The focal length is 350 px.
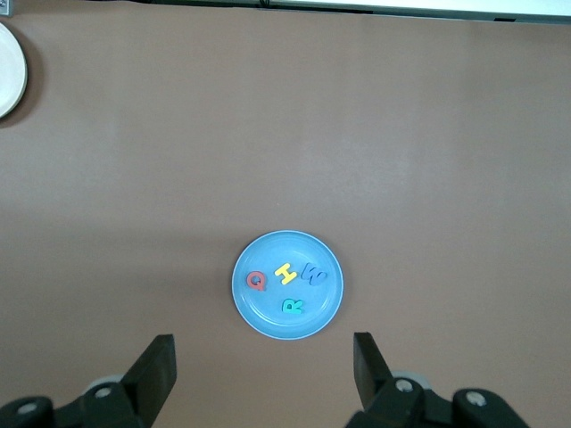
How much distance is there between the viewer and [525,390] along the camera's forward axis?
2.060 feet

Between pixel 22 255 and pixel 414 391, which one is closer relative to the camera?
pixel 414 391

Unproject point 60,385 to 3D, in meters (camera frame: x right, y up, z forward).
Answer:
(-0.437, -0.328, 0.658)

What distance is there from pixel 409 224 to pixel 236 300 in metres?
0.339

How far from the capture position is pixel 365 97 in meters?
0.616

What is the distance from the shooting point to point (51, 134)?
0.639 metres

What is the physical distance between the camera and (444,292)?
2.053 feet

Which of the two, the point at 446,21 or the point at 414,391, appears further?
the point at 446,21

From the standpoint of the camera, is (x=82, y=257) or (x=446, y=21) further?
(x=82, y=257)

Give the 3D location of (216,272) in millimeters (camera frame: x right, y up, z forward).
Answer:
(-132, -106, 639)

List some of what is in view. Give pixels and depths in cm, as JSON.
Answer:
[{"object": "blue plate", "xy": [268, 316], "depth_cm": 63.3}]

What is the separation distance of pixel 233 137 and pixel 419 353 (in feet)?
1.716

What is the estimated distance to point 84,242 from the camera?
64.5 cm

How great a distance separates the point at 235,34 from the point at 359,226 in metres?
0.414

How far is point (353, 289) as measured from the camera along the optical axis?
0.631m

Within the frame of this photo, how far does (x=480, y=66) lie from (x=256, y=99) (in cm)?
40.3

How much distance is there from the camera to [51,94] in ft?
2.086

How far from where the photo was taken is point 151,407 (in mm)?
124
